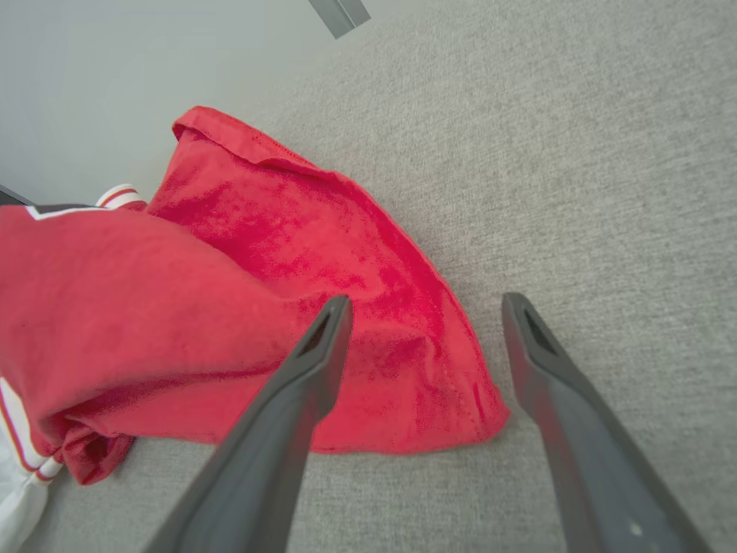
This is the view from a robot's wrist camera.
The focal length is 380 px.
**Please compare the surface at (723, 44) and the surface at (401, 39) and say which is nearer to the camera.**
the surface at (723, 44)

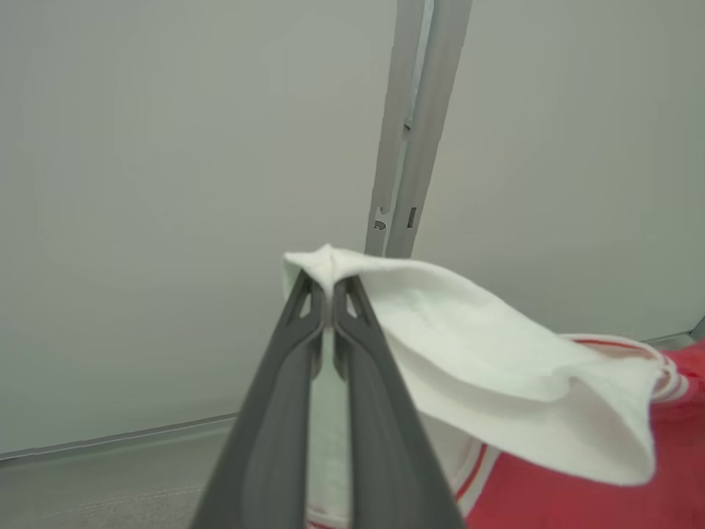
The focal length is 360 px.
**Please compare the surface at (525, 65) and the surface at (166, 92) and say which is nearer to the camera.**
the surface at (166, 92)

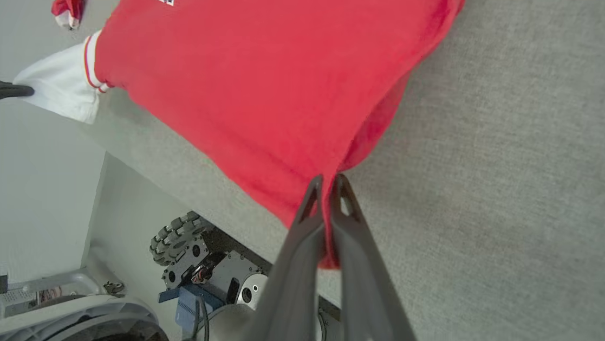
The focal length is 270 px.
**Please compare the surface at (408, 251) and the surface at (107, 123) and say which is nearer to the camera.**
the surface at (408, 251)

